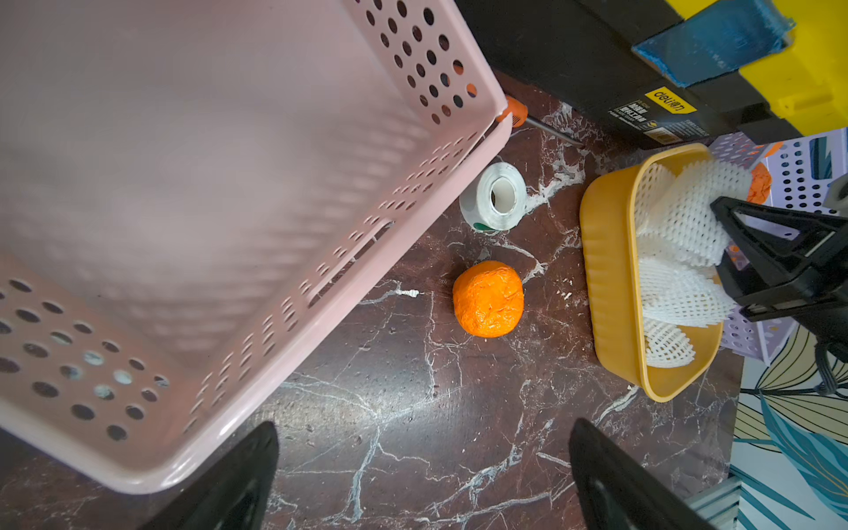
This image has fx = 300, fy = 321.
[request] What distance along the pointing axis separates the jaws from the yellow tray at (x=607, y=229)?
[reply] The yellow tray is 21.5 cm ahead.
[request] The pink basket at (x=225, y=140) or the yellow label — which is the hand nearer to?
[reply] The pink basket is nearest.
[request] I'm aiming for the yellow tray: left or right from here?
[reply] Right, judging by the image.
